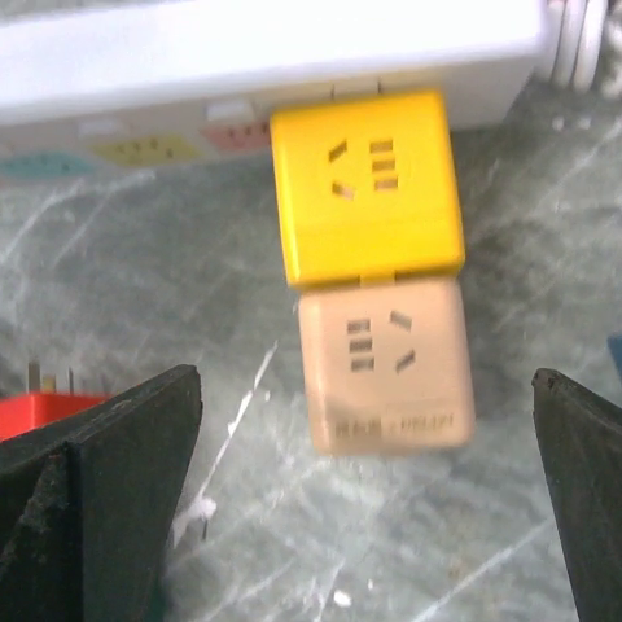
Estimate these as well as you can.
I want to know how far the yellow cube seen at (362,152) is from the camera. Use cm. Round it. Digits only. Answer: 18
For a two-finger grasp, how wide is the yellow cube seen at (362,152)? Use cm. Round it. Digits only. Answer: 6
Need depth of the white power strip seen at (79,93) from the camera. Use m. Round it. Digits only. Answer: 0.17
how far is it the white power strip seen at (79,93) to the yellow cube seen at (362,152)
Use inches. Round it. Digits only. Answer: 3
